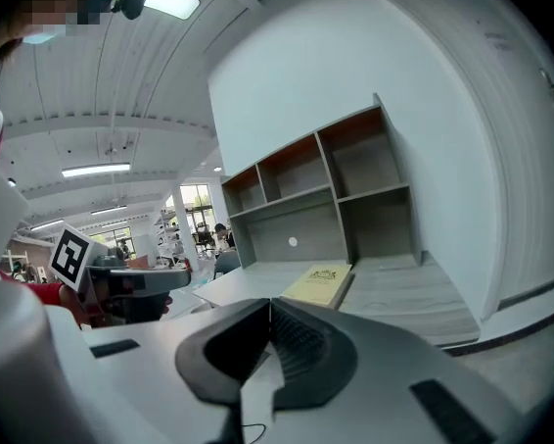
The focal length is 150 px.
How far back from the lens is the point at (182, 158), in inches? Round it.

It's about 112 in away.

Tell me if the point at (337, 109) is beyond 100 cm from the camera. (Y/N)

N.

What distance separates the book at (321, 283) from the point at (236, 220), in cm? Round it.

roughly 62 cm

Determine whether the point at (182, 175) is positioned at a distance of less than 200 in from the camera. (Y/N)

Y.

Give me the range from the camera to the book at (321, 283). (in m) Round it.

Around 0.41 m.

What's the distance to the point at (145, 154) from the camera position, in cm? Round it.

Its depth is about 209 cm.

